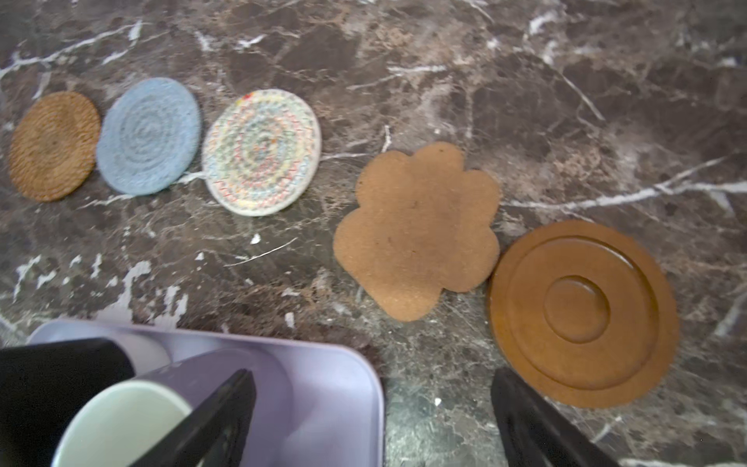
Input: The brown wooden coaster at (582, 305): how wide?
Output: 110mm.
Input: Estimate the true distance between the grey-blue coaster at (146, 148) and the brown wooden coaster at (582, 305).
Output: 372mm.
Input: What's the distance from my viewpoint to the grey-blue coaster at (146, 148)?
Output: 240mm.
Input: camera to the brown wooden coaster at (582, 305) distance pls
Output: 175mm.
